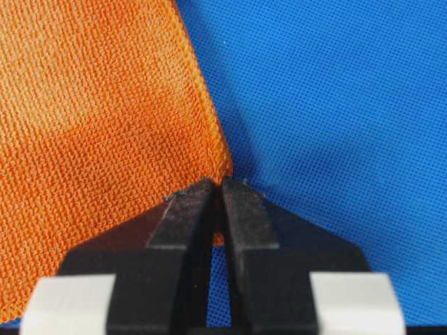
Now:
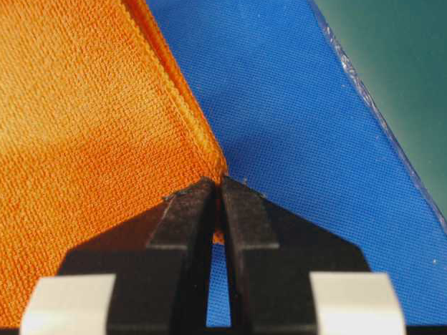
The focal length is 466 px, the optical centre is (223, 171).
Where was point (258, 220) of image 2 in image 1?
on the gripper
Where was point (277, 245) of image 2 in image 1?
on the gripper
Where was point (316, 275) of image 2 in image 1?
on the gripper
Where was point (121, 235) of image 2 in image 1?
on the gripper
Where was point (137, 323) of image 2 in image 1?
on the gripper
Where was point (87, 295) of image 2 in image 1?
on the gripper
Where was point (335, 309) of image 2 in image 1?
on the gripper
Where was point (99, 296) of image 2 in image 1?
on the gripper
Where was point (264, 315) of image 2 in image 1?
on the gripper
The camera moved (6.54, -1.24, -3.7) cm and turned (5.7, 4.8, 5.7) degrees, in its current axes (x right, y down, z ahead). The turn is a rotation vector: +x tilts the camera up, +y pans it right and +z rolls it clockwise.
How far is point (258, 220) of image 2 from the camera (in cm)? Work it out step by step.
In image 1: it moves with the camera, so can't triangulate
Depth by eye ≈ 10.6 cm
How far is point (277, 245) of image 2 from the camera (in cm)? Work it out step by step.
In image 1: it moves with the camera, so can't triangulate
Depth by eye ≈ 8.9 cm
